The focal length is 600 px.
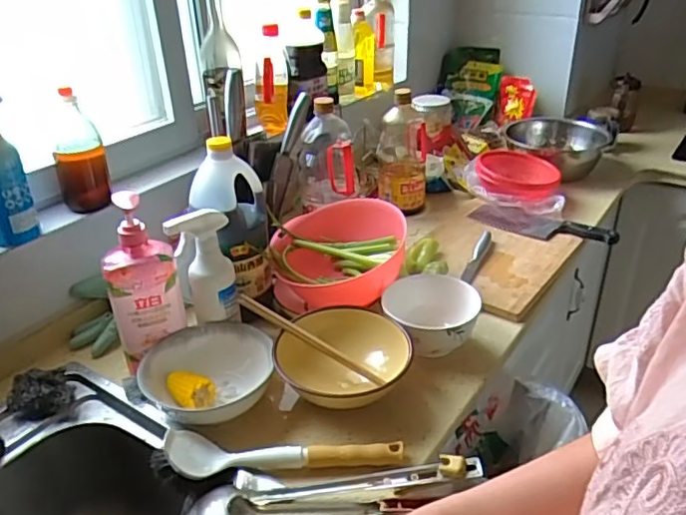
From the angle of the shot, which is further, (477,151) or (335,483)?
(477,151)

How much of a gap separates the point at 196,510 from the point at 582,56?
6.525 feet

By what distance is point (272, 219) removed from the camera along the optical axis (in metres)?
0.940

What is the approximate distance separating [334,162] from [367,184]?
280mm

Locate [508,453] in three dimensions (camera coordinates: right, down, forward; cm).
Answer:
(25.8, 30.6, 93.5)

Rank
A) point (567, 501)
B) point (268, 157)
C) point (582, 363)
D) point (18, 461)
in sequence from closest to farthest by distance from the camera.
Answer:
point (567, 501) → point (18, 461) → point (268, 157) → point (582, 363)

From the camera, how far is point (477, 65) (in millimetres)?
1520

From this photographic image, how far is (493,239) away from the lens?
110.9 cm

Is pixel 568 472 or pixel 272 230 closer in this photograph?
pixel 568 472

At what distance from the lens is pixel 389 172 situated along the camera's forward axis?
1.198m

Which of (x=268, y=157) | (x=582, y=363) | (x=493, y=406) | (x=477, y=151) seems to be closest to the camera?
(x=493, y=406)

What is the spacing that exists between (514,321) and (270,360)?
391 mm

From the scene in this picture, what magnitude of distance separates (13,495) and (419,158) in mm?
900

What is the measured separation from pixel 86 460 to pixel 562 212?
0.936 m

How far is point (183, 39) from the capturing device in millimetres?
964

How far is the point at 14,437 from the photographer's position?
0.744 m

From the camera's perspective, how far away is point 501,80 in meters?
1.550

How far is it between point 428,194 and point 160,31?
618 millimetres

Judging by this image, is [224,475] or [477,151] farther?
[477,151]

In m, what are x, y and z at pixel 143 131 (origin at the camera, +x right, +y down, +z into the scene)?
(-0.331, -0.209, 0.990)

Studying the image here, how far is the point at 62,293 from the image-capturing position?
88.3 cm

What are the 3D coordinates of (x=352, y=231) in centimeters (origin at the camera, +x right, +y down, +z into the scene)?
(1.5, -4.3, 97.6)

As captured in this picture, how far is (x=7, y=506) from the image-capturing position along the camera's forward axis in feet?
2.361
